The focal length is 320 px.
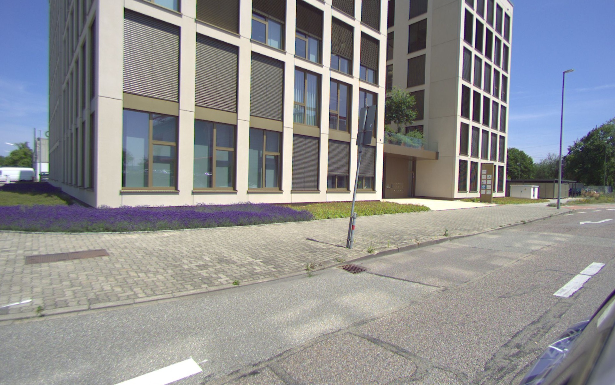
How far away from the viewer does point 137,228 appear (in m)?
8.65

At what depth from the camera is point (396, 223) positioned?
503 inches

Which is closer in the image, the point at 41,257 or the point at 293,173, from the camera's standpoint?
the point at 41,257

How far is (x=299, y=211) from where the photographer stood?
12.3 meters

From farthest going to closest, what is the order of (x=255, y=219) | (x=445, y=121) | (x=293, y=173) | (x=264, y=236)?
(x=445, y=121) > (x=293, y=173) > (x=255, y=219) > (x=264, y=236)

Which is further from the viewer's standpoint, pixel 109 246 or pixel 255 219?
pixel 255 219

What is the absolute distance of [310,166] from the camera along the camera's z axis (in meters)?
18.2

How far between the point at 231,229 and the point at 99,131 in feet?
20.3

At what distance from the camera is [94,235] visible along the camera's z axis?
7.92m

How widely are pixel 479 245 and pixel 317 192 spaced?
405 inches

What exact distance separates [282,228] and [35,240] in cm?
626

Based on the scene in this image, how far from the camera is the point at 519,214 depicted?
18.2m

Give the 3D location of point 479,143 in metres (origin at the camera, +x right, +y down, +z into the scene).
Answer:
(18.67, -4.65, 33.62)

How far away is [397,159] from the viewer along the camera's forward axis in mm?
30794

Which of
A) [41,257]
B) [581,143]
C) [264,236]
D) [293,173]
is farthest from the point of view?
[581,143]

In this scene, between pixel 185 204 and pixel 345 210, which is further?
pixel 345 210

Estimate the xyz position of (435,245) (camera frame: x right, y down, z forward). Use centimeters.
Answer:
(375, 155, 905)

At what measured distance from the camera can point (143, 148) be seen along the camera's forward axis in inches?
503

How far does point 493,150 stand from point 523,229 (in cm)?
2825

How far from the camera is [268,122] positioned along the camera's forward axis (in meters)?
16.1

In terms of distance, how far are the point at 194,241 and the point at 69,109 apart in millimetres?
17496

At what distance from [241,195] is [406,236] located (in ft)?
27.3

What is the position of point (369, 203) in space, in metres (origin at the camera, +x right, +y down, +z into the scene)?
(3.81, 0.82, 18.33)
